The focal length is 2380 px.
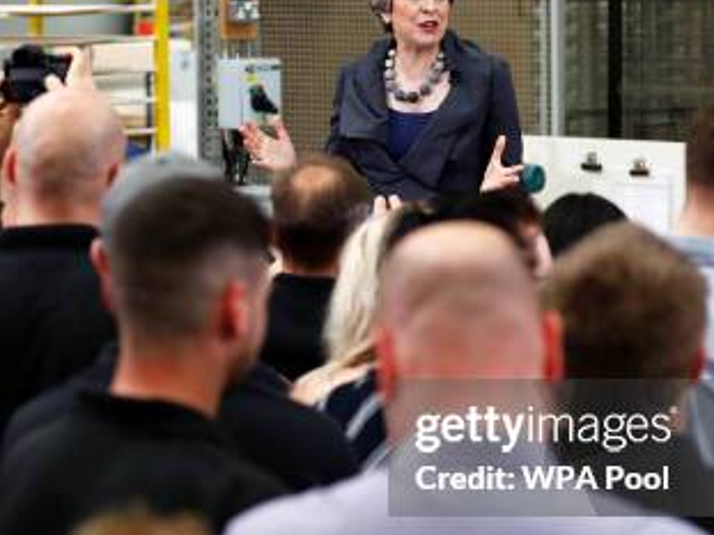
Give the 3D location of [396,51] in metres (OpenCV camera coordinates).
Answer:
(0.10, -0.56, 6.15)

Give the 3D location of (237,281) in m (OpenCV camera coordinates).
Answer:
(-0.13, 0.01, 2.58)

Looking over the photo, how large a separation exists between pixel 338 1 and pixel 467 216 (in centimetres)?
455

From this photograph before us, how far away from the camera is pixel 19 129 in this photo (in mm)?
3692

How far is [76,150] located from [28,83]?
1678mm

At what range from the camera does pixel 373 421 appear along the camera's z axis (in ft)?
11.4

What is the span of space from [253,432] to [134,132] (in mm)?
4925

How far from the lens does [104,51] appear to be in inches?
376

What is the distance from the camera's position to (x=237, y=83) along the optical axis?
6623mm

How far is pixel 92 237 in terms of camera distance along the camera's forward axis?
3694 mm

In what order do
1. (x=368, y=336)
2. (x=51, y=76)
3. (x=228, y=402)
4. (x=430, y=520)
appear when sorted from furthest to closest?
(x=51, y=76) → (x=368, y=336) → (x=228, y=402) → (x=430, y=520)

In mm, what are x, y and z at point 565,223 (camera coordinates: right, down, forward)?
(379, -79, 4340)

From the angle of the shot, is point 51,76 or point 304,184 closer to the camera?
point 304,184

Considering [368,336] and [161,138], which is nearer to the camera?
[368,336]

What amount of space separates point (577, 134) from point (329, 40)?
1.55 metres

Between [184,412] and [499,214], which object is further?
[499,214]

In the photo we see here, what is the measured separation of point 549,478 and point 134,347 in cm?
49

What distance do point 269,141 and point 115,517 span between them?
4.64m

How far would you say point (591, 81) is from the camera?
956cm

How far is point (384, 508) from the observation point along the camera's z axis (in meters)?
2.17

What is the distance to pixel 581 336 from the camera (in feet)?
8.77

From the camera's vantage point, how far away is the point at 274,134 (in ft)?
21.7

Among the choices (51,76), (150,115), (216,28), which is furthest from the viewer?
(150,115)
